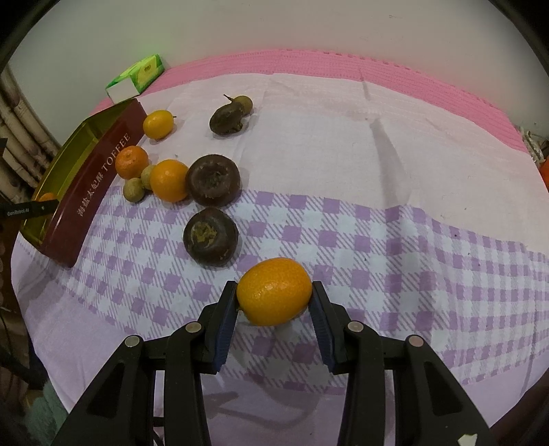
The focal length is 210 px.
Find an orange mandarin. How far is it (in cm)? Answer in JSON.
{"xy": [132, 162], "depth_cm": 16.8}
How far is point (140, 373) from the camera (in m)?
0.050
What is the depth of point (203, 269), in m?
0.137
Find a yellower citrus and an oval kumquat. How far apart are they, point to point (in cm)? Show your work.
Yellower citrus: pixel (169, 180), depth ~ 14.3 cm
Oval kumquat: pixel (274, 292), depth ~ 9.0 cm
Gap in the image plane ~ 10.2 cm
Depth gap = 14.3 - 9.0 = 5.3 cm
Distance = sqrt(gap in the image plane**2 + depth gap**2) = sqrt(10.2**2 + 5.3**2) = 11.5 cm
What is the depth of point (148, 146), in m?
0.211
